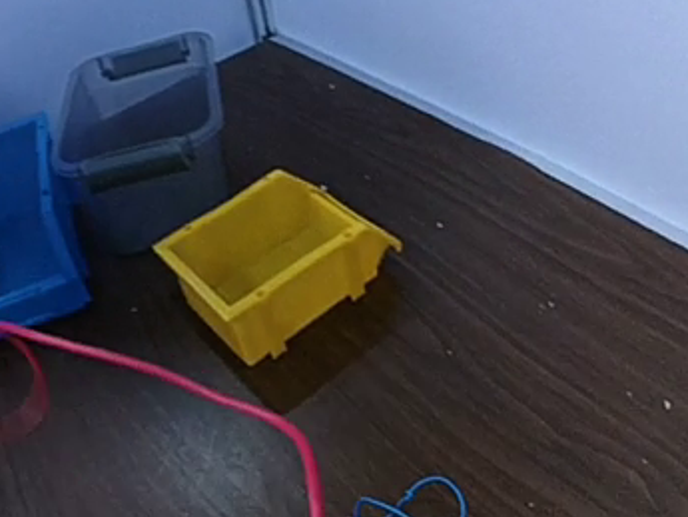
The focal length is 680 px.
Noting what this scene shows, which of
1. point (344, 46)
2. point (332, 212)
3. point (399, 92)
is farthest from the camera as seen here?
point (344, 46)

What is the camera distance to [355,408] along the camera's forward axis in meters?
0.519

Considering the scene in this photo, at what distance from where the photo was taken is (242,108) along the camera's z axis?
863mm

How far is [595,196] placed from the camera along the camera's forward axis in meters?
0.657

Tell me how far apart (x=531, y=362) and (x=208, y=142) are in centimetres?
34.1

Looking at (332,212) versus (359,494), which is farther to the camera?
(332,212)

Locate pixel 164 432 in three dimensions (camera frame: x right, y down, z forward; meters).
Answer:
(-0.142, 0.141, 0.522)

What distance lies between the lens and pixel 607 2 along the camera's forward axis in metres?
0.551

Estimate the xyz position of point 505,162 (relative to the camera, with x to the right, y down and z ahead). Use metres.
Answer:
(0.175, -0.101, 0.712)

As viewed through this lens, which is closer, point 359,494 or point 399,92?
point 359,494

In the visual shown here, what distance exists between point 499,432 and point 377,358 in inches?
4.70

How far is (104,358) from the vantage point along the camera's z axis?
0.578 metres

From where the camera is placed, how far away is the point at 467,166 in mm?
717

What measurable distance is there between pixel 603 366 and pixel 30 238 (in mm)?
611

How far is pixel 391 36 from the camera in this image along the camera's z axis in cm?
82.4

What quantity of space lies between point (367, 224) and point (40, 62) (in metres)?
0.555

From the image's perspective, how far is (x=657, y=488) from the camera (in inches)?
16.98

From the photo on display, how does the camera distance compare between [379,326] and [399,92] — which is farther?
[399,92]

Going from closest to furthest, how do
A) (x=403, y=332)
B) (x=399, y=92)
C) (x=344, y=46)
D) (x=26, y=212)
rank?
(x=403, y=332) → (x=26, y=212) → (x=399, y=92) → (x=344, y=46)

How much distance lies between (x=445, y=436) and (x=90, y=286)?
38.3cm

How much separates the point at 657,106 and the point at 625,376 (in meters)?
0.249

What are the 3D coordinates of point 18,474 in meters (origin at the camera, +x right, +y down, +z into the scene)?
(-0.265, 0.184, 0.499)

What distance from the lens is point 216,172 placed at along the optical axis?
642 mm
